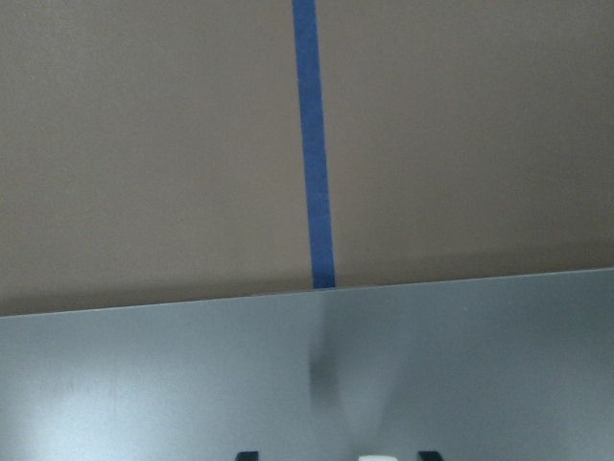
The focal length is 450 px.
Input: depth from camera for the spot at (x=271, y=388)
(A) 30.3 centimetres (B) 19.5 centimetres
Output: (B) 19.5 centimetres
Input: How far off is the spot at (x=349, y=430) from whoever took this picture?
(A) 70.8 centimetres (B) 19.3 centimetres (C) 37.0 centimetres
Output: (B) 19.3 centimetres
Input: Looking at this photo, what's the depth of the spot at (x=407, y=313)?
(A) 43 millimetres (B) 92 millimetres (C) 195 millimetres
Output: (C) 195 millimetres
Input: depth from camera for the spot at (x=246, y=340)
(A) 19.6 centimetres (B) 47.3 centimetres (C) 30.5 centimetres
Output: (A) 19.6 centimetres
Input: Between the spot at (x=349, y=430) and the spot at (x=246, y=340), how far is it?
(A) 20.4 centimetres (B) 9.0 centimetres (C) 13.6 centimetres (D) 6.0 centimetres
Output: (D) 6.0 centimetres
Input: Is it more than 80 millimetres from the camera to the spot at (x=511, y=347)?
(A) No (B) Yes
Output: (B) Yes
